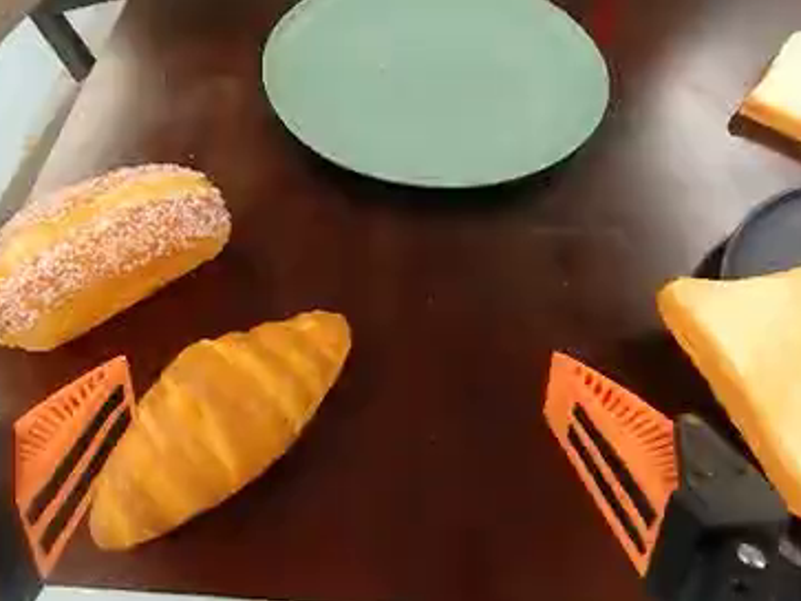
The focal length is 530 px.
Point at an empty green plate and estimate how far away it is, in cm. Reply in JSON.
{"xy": [438, 80], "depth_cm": 39.3}
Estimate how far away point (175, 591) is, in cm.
22.3
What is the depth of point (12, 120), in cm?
143.0
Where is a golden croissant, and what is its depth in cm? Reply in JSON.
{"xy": [221, 425], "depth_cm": 22.0}
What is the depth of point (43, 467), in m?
0.13
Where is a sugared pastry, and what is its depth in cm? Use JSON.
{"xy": [102, 259], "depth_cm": 25.7}
